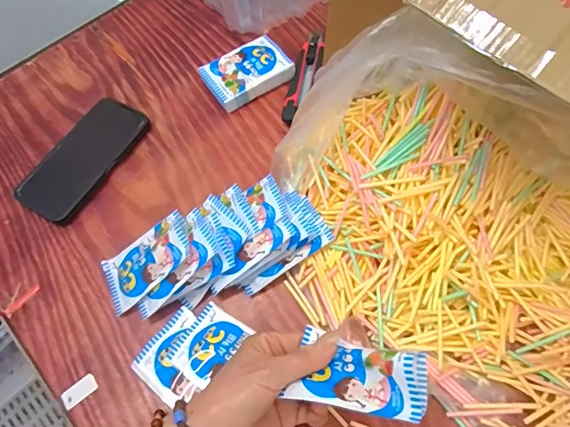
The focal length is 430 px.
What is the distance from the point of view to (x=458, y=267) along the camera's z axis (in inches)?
15.93

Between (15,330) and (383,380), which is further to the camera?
(15,330)

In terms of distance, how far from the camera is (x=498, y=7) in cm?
30.1

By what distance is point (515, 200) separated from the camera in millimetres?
408

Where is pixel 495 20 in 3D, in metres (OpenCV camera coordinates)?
(0.147, -0.135, 0.300)

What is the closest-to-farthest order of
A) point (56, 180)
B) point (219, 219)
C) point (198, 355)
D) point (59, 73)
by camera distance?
1. point (198, 355)
2. point (219, 219)
3. point (56, 180)
4. point (59, 73)

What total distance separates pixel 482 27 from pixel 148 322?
387mm

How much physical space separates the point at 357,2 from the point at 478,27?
0.155 metres

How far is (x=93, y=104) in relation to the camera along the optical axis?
1.843 feet

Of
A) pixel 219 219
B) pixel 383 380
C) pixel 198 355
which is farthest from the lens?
pixel 219 219

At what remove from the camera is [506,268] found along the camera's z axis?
40.6cm

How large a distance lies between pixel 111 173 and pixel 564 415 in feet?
1.698

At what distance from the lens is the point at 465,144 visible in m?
0.421

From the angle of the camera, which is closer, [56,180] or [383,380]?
[383,380]

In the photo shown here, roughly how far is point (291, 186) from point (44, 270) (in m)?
0.281

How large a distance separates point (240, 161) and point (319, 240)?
148mm

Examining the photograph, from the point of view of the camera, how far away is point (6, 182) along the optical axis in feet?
1.728

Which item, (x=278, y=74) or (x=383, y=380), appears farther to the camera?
(x=278, y=74)

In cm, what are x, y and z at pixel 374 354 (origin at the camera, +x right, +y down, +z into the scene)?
(6.3, 9.9, 30.1)

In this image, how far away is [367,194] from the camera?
421mm

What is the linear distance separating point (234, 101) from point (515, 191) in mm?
334

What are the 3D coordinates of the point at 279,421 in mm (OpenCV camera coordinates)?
(-4, 167, 345)

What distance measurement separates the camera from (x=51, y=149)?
0.535 m
